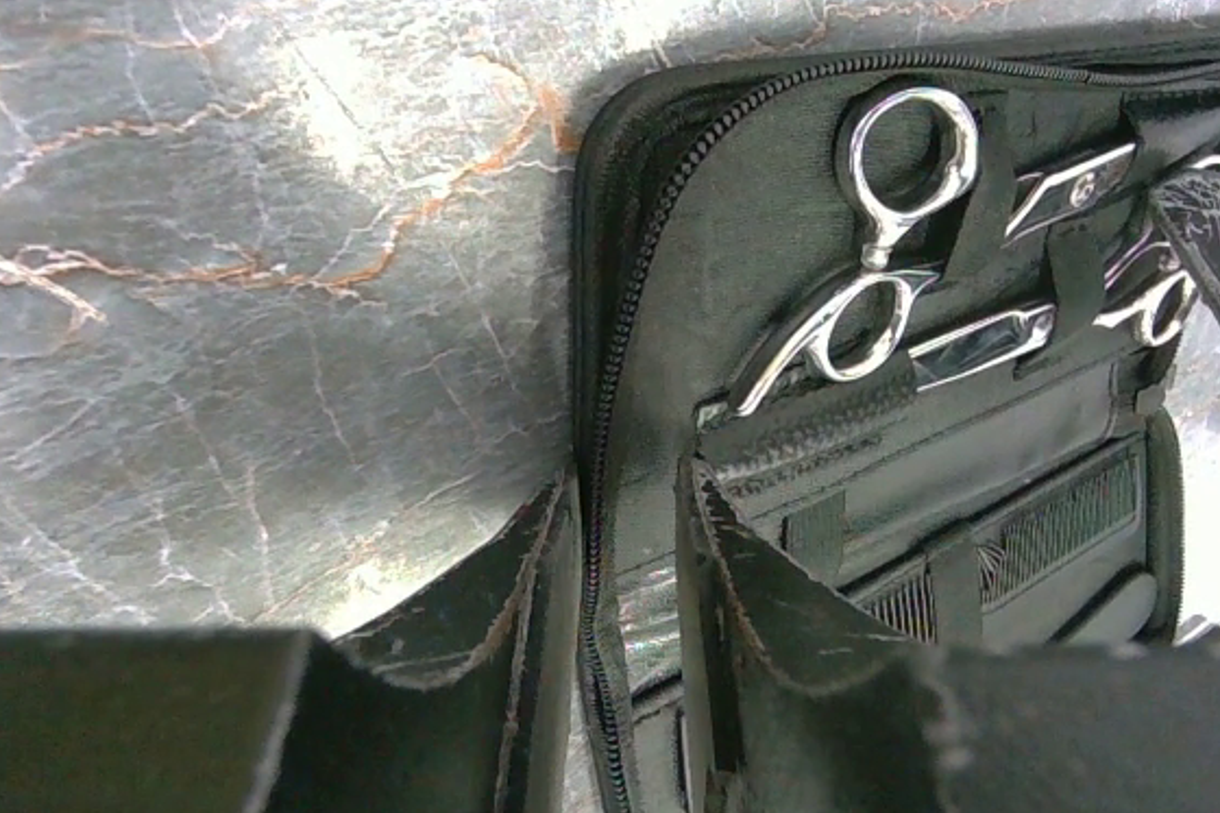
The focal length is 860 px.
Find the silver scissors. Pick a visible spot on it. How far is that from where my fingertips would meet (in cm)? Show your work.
Where the fingertips would meet: at (628, 482), depth ~ 14.9 cm
Silver scissors: at (807, 334), depth ~ 15.7 cm
Forward = object depth - fingertip depth = 15.7 - 14.9 = 0.8 cm
Right of the fingertips ~ 3.3 cm
Down from the fingertips ~ -2.6 cm
Straight-line distance = sqrt(forward**2 + right**2 + down**2) = sqrt(0.8**2 + 3.3**2 + (-2.6)**2) = 4.3 cm
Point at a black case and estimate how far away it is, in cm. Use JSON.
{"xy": [996, 508], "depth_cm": 24.4}
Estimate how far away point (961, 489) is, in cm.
22.9
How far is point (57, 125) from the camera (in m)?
0.09
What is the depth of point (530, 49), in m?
0.11
